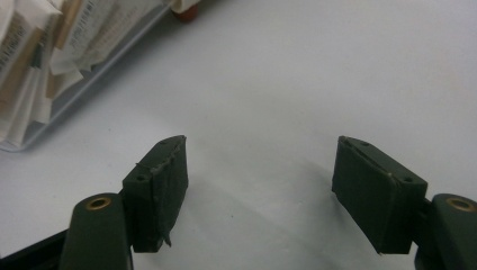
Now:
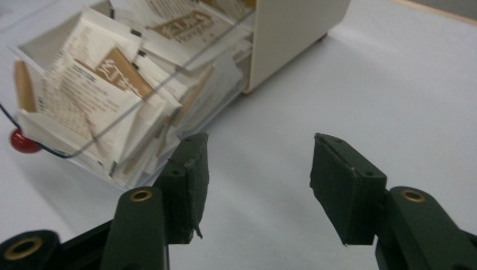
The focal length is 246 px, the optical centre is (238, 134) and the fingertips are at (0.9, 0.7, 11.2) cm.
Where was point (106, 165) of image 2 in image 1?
out of view
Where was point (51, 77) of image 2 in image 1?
out of view
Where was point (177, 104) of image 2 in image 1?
[51, 9]
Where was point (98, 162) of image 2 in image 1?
out of view
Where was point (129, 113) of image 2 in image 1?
out of view
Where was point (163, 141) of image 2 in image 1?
[49, 72]
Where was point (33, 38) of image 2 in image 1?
out of view
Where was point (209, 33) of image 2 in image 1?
out of view
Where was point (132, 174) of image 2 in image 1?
[10, 124]
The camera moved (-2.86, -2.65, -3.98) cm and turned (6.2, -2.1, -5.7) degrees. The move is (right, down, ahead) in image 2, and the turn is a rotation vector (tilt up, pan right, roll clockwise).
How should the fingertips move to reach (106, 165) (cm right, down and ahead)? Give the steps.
In image 1: out of view, so can't triangulate
Estimated depth ≈ 13.3 cm
Right of the camera = (x − centre x) × depth / focal length = (106 − 238) × 13.3 / 246 = -7.1 cm
Down from the camera = (y − centre y) × depth / focal length = (165 − 134) × 13.3 / 246 = 1.7 cm
Offset = (right, down, depth) − fingertips = (-7.1, 1.7, 13.3) − (0.9, 0.7, 11.2) = (-8.0, 1.0, 2.1) cm
If I closed now, would that point be between the fingertips? no
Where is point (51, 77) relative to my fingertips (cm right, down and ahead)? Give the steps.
In image 1: out of view, so can't triangulate
Estimated depth ≈ 15.1 cm
Right of the camera ≈ -11.6 cm
Down from the camera ≈ -3.6 cm
Offset = (right, down, depth) − fingertips = (-11.6, -3.6, 15.1) − (0.9, 0.7, 11.2) = (-12.5, -4.3, 3.9) cm
If I closed now, would that point be between the fingertips? no
